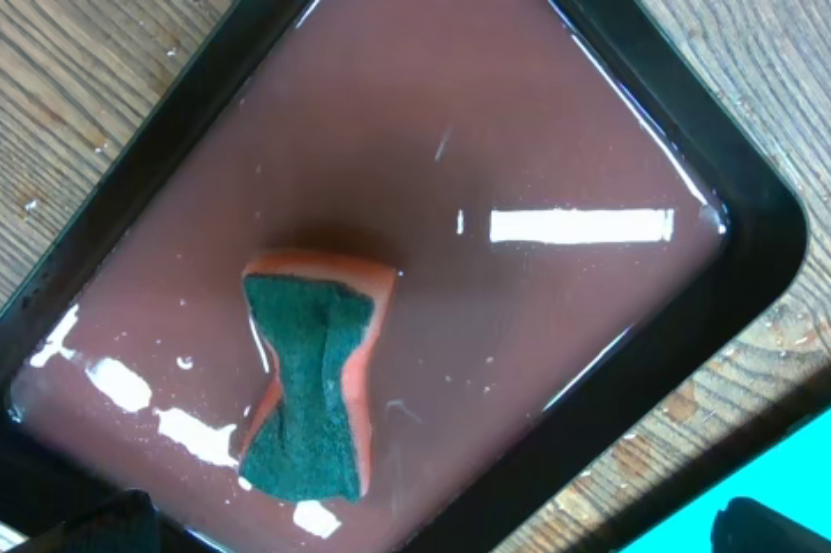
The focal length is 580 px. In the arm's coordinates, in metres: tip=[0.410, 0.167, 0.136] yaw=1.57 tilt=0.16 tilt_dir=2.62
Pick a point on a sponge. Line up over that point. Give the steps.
Sponge: pixel (319, 294)
Spot straight below the gripper: (407, 297)
Offset right in the picture: about -0.030 m
Offset up in the picture: about 0.009 m
Picture right, in the arm's axes = (cos(yaw), sin(yaw)) = (cos(1.57), sin(1.57)) = (0.001, 1.000)
Picture up, in the arm's axes = (-sin(yaw), cos(yaw)) = (-1.000, 0.001)
Move = offset right * picture right + offset up * picture up = -0.030 * (0.001, 1.000) + 0.009 * (-1.000, 0.001) = (-0.009, -0.030) m
Target = tip + move = (0.410, 0.167) + (-0.009, -0.030) = (0.401, 0.137) m
Distance to move = sqrt((-0.009)^2 + (-0.030)^2) = 0.031 m
Lined up already (within 0.02 m)? 0.031 >= 0.02, so no
